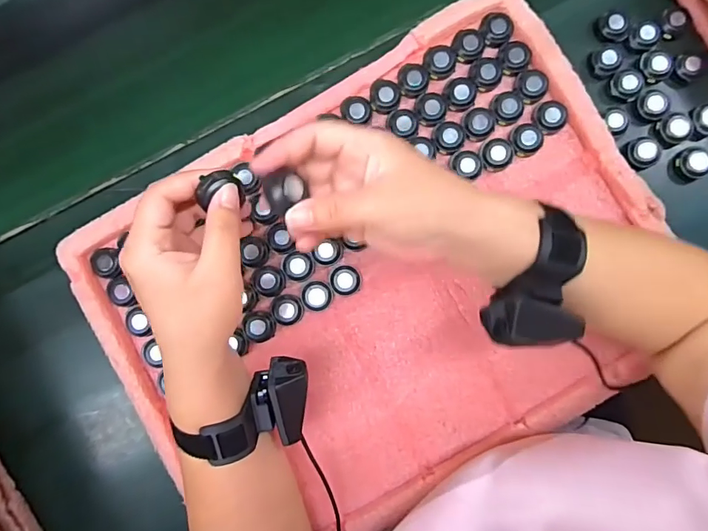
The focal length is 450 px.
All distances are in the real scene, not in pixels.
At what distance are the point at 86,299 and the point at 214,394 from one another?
0.673 feet

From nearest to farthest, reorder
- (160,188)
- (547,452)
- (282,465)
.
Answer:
(160,188) < (547,452) < (282,465)

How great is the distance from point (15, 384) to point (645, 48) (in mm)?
701

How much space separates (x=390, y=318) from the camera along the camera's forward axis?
1.399ft

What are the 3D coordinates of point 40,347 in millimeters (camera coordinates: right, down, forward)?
(-318, 84, 456)

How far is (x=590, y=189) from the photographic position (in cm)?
42.7

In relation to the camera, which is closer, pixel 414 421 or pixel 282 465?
pixel 282 465

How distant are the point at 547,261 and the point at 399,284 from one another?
16.7cm

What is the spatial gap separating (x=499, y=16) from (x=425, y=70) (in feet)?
0.272

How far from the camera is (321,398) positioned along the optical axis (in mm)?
426

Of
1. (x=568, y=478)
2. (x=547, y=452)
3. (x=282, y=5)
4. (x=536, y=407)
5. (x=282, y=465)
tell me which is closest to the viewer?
(x=568, y=478)

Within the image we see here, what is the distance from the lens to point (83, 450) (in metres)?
0.452

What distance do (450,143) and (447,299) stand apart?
0.481ft

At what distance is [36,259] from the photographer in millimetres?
463

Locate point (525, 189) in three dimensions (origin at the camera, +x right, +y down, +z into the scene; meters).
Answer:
(0.164, -0.071, 0.430)

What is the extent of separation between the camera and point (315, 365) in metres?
0.428

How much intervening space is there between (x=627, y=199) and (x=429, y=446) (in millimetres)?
292

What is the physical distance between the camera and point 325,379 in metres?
0.427

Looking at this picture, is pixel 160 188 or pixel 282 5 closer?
pixel 160 188

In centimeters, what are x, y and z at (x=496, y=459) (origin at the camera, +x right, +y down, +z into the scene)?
(11.2, 15.3, 35.0)

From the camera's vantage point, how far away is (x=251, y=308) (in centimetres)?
42.1

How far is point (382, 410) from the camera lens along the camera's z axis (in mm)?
421

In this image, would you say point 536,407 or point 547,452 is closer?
point 547,452
